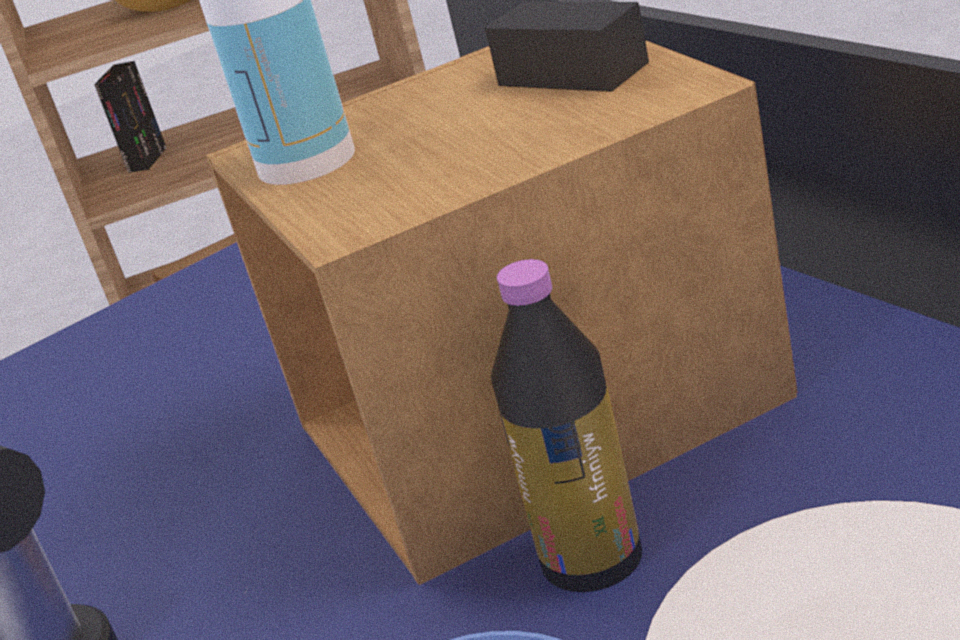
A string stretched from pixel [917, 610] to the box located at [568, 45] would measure 16.7 inches.
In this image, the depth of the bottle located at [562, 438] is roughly 32.5 inches.
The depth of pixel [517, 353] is 32.1 inches.
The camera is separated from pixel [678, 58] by 38.1 inches.
